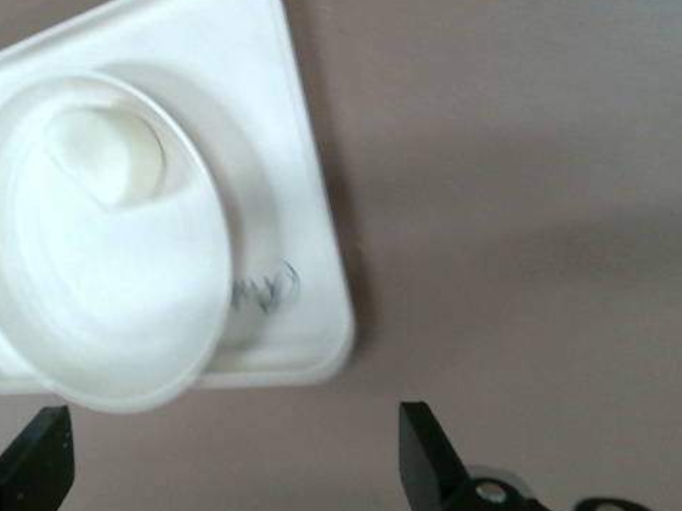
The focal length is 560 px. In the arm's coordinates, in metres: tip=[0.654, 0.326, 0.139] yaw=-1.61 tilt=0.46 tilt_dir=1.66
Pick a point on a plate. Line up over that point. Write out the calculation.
Plate: at (99, 298)
Where the gripper would land: (367, 286)
Gap right in the picture ≈ -0.177 m
Gap up in the picture ≈ -0.030 m
Picture right, in the arm's axes = (cos(yaw), sin(yaw)) = (cos(-1.61), sin(-1.61)) = (-0.039, -0.999)
Picture up, in the arm's axes = (-sin(yaw), cos(yaw)) = (0.999, -0.039)
Move = gap right × picture right + gap up × picture up = -0.177 × (-0.039, -0.999) + (-0.030) × (0.999, -0.039) = (-0.023, 0.178) m
New position = tip + move = (0.654, 0.326) + (-0.023, 0.178) = (0.631, 0.504) m
Length of the move = √((-0.023)² + 0.178²) = 0.179 m
Already lined up (within 0.02 m)? 0.179 ≥ 0.02, so no
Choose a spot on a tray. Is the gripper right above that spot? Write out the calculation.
Tray: at (257, 55)
Where the gripper would land: (367, 286)
Gap right in the picture ≈ -0.060 m
Gap up in the picture ≈ 0.118 m
Picture right, in the arm's axes = (cos(yaw), sin(yaw)) = (cos(-1.61), sin(-1.61)) = (-0.039, -0.999)
Picture up, in the arm's axes = (-sin(yaw), cos(yaw)) = (0.999, -0.039)
Move = gap right × picture right + gap up × picture up = -0.060 × (-0.039, -0.999) + 0.118 × (0.999, -0.039) = (0.120, 0.055) m
New position = tip + move = (0.654, 0.326) + (0.120, 0.055) = (0.774, 0.381) m
Length of the move = √(0.120² + 0.055²) = 0.132 m
Lined up (within 0.02 m)? 0.132 ≥ 0.02, so no
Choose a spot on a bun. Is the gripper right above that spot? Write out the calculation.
Bun: at (108, 153)
Where the gripper would land: (367, 286)
Gap right in the picture ≈ -0.139 m
Gap up in the picture ≈ 0.067 m
Picture right, in the arm's axes = (cos(yaw), sin(yaw)) = (cos(-1.61), sin(-1.61)) = (-0.039, -0.999)
Picture up, in the arm's axes = (-sin(yaw), cos(yaw)) = (0.999, -0.039)
Move = gap right × picture right + gap up × picture up = -0.139 × (-0.039, -0.999) + 0.067 × (0.999, -0.039) = (0.072, 0.136) m
New position = tip + move = (0.654, 0.326) + (0.072, 0.136) = (0.726, 0.462) m
Length of the move = √(0.072² + 0.136²) = 0.154 m
Lined up (within 0.02 m)? 0.154 ≥ 0.02, so no
